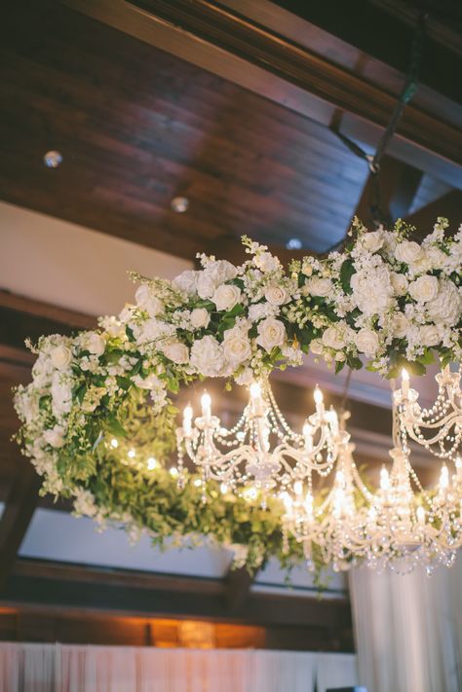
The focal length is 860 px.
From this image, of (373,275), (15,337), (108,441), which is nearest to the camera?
(373,275)

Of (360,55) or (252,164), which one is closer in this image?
(360,55)

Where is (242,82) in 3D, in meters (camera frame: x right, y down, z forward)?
(0.05, -1.19, 3.87)

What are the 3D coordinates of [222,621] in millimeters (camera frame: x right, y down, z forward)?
(-83, 2776, 8641)

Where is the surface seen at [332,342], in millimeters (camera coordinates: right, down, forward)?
(380, -15, 3203)

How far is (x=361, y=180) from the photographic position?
6.11 metres

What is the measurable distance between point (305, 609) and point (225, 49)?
7057 mm

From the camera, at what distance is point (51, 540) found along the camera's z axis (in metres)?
7.76

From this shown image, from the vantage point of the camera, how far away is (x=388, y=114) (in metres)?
4.07

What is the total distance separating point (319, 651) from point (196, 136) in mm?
6157

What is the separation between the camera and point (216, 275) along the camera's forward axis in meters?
3.24

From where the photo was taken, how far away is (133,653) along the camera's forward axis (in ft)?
25.1

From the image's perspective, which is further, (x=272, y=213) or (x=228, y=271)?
(x=272, y=213)

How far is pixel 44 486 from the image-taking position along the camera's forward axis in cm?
443

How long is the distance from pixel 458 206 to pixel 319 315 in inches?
104

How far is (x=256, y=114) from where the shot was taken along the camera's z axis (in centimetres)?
539

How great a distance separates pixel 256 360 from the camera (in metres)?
3.30

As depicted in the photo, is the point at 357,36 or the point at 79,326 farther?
the point at 79,326

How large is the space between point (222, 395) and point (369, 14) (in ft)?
10.2

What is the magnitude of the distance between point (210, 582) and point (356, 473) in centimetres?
394

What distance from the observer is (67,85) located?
197 inches

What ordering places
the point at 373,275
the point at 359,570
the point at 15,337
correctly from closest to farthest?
the point at 373,275 → the point at 15,337 → the point at 359,570

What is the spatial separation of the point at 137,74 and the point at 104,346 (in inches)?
83.4
